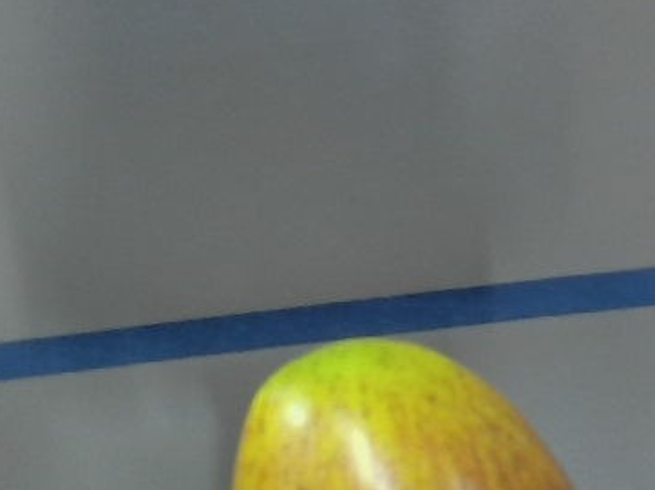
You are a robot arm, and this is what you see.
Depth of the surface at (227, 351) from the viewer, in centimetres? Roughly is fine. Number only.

21

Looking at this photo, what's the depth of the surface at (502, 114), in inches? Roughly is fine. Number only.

8

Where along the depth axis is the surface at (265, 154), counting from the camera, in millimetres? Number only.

205

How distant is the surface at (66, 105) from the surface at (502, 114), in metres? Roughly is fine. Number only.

0.10

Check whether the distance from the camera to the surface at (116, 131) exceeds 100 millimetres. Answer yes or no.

yes

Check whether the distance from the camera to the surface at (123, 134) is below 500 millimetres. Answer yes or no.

yes

